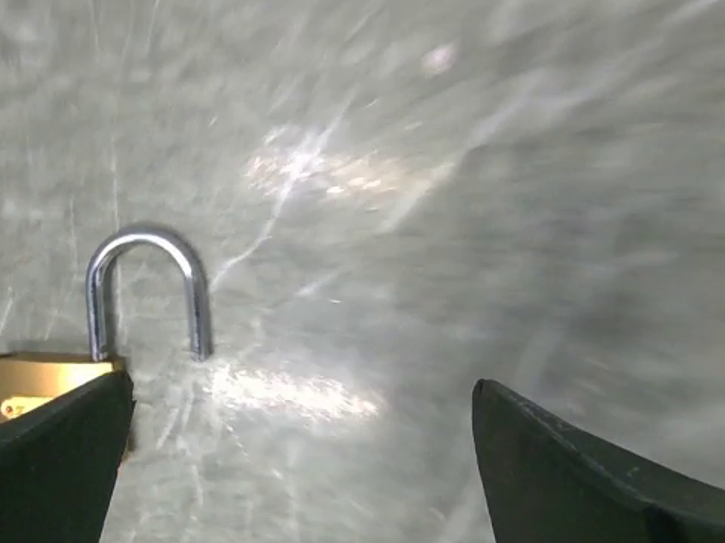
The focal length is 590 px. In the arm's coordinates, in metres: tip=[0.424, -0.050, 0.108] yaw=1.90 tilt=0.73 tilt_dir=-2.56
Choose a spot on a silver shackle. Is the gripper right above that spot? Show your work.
Silver shackle: at (137, 233)
Spot straight below the gripper: (366, 319)
Gap right in the image ≈ -0.103 m
Gap up in the image ≈ 0.034 m
Image right, in the arm's axes = (cos(yaw), sin(yaw)) = (cos(1.90), sin(1.90)) = (-0.323, 0.946)
Image up, in the arm's axes = (-sin(yaw), cos(yaw)) = (-0.946, -0.323)
Move = gap right × image right + gap up × image up = -0.103 × (-0.323, 0.946) + 0.034 × (-0.946, -0.323) = (0.001, -0.108) m
Goal = tip + move = (0.424, -0.050) + (0.001, -0.108) = (0.425, -0.158) m
Length of the move = √(0.001² + (-0.108)²) = 0.108 m
Lined up (within 0.02 m)? 0.108 ≥ 0.02, so no
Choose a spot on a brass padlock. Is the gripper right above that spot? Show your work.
Brass padlock: at (27, 379)
Spot straight below the gripper: (366, 319)
Gap right in the image ≈ -0.160 m
Gap up in the image ≈ -0.035 m
Image right, in the arm's axes = (cos(yaw), sin(yaw)) = (cos(1.90), sin(1.90)) = (-0.323, 0.946)
Image up, in the arm's axes = (-sin(yaw), cos(yaw)) = (-0.946, -0.323)
Move = gap right × image right + gap up × image up = -0.160 × (-0.323, 0.946) + (-0.035) × (-0.946, -0.323) = (0.085, -0.140) m
Goal = tip + move = (0.424, -0.050) + (0.085, -0.140) = (0.509, -0.190) m
Length of the move = √(0.085² + (-0.140)²) = 0.164 m
Lined up (within 0.02 m)? 0.164 ≥ 0.02, so no
